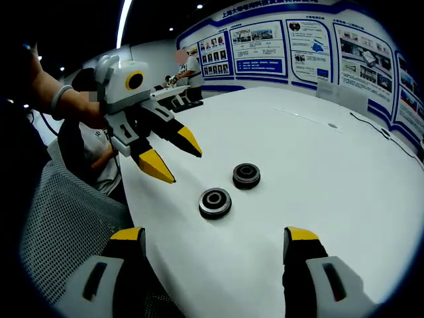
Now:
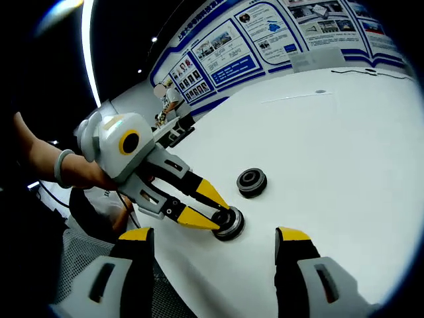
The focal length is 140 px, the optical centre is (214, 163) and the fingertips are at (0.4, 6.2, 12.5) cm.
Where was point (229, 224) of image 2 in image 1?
[217, 206]
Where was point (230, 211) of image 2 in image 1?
[222, 194]
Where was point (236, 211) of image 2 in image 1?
[227, 196]
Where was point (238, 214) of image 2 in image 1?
[228, 199]
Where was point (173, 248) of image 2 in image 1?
[152, 210]
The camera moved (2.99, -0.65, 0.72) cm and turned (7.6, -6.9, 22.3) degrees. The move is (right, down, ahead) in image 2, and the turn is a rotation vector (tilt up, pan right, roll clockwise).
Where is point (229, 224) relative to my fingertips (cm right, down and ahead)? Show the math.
Match in image 1: (217, 206)
Lens distortion: small
With the camera's turn undone = (217, 206) rotated by (-7.6, 6.9, -22.3) degrees = (255, 220)
Shift in x = 255 − 229 = 26 px
Pixels from centre = 255 − 214 = 41 px
Depth = (focal length × move right − pixels from centre × move ahead) ÷ shift = (140 × 2.99 − 41 × 0.72) ÷ 26 = (418.6 − 29.52) ÷ 26 = 389.08 ÷ 26 = 15.0 cm
Right of the camera ≈ 1.7 cm
Down from the camera ≈ 7.0 cm
Offset = (right, down, depth) − fingertips = (1.7, 7.0, 15.0) − (0.4, 6.2, 12.5) = (1.3, 0.8, 2.5) cm
Between the fingers? no
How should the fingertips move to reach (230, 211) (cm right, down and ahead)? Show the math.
Match in image 1: (222, 194)
Lens distortion: small
With the camera's turn undone = (222, 194) rotated by (-7.6, 6.9, -22.3) degrees = (255, 205)
Shift in x = 255 − 230 = 25 px
Pixels from centre = 255 − 214 = 41 px
Depth = (focal length × move right − pixels from centre × move ahead) ÷ shift = (140 × 2.99 − 41 × 0.72) ÷ 25 = (418.6 − 29.52) ÷ 25 = 389.08 ÷ 25 = 15.6 cm
Right of the camera ≈ 1.9 cm
Down from the camera ≈ 5.6 cm
Offset = (right, down, depth) − fingertips = (1.9, 5.6, 15.6) − (0.4, 6.2, 12.5) = (1.5, -0.6, 3.1) cm
Between the fingers? no
